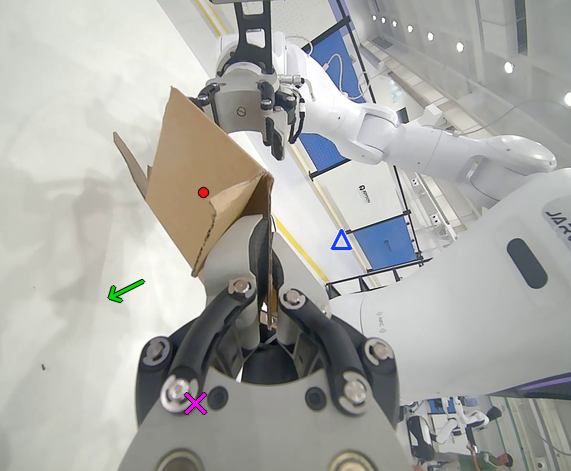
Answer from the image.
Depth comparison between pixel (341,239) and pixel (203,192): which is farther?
Pixel (341,239).
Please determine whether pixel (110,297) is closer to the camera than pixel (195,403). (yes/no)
No.
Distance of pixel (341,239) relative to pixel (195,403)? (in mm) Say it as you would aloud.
Four thousand one hundred twenty-two millimetres.
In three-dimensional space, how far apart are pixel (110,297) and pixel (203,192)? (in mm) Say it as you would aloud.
One hundred eighty-four millimetres.
